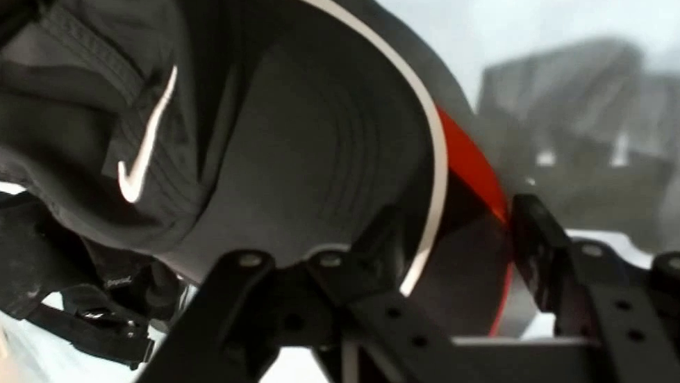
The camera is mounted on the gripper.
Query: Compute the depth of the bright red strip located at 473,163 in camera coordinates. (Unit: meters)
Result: 0.177 meters, roughly.
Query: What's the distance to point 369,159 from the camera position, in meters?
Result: About 0.164 meters.
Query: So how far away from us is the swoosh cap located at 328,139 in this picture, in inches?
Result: Somewhere near 6.5 inches.
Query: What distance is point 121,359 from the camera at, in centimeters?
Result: Looks like 41.6 centimeters.
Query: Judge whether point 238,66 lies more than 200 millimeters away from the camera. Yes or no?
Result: no
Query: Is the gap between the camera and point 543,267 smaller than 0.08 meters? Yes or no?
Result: no
